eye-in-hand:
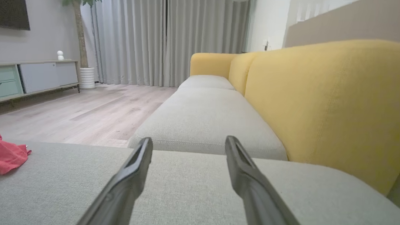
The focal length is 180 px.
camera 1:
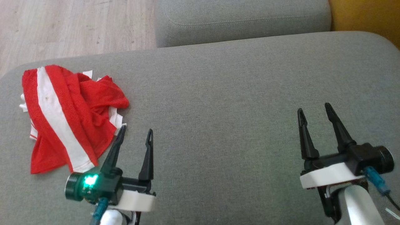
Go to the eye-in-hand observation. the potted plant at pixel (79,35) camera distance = 292 centimetres
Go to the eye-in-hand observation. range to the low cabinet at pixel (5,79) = 167 centimetres
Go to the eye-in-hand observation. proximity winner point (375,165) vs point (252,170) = point (252,170)
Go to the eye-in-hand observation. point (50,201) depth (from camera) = 25 centimetres
